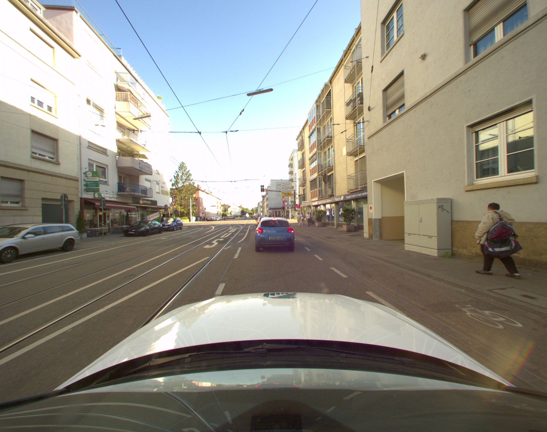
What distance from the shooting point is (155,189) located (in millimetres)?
28757

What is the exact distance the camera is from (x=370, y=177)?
1096 centimetres

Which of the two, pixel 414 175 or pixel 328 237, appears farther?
pixel 328 237

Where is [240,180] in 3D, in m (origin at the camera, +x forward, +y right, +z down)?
(23.50, -4.21, -3.83)

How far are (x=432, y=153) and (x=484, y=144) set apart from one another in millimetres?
1300

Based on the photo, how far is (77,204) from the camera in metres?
16.1

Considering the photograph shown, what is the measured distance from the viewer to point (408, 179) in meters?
8.27

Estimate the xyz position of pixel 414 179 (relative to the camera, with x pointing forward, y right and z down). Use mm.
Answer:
(7967, 5325, -1367)

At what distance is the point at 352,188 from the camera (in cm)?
1581

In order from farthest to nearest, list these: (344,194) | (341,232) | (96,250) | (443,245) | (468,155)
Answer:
(344,194), (341,232), (96,250), (443,245), (468,155)

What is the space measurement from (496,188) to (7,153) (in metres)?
22.0

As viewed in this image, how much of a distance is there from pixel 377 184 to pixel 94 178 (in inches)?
836

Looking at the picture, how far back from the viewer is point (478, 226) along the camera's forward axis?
4.53m

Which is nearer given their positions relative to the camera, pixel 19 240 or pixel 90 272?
pixel 90 272

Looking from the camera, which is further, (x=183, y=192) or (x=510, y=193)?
(x=183, y=192)

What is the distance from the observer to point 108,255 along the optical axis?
29.1 feet

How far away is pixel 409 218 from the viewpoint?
24.8ft

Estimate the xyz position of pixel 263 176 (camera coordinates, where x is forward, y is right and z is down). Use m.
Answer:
(45.11, -3.03, -8.30)

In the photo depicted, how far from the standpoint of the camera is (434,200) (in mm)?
6495

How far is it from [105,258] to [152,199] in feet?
74.5

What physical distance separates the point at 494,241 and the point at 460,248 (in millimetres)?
2199

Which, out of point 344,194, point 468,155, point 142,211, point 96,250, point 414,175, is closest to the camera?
point 468,155

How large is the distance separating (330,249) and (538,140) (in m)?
6.52
